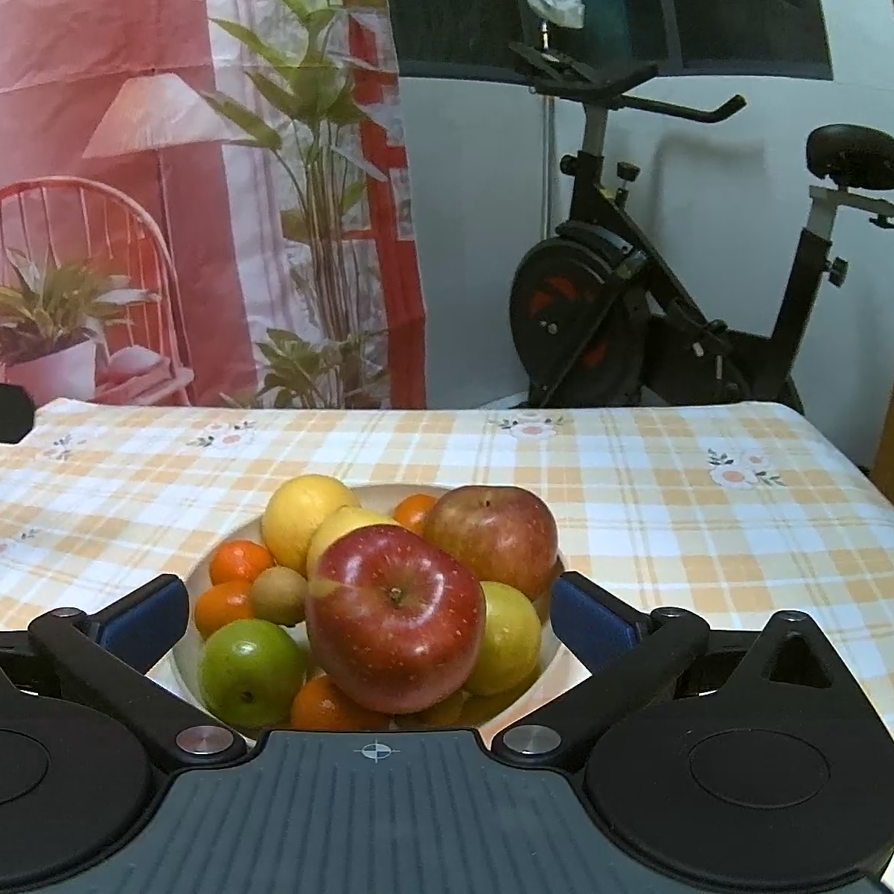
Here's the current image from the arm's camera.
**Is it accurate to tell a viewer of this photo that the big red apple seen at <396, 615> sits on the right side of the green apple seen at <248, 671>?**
yes

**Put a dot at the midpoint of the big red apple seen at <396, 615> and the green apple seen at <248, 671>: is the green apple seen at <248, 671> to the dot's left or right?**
left

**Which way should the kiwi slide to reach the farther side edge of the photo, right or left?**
right

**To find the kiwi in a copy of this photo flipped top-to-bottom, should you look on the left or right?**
left

